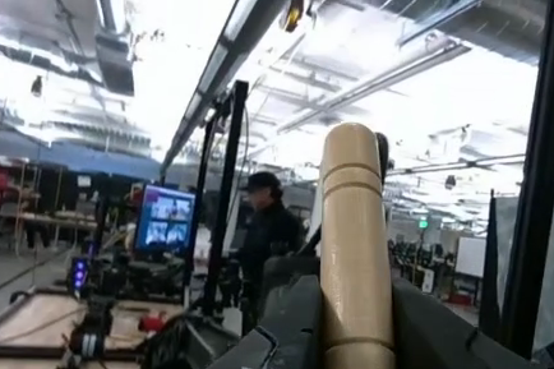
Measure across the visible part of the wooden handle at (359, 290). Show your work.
True span ≈ 1.5 cm
Edge pixels: (323, 292), (390, 290)
Apparent span = sqrt((390 - 323)^2 + (292 - 290)^2) = 67 px
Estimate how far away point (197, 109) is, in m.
4.41
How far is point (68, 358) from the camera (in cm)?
127.7
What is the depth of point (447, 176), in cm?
497.7
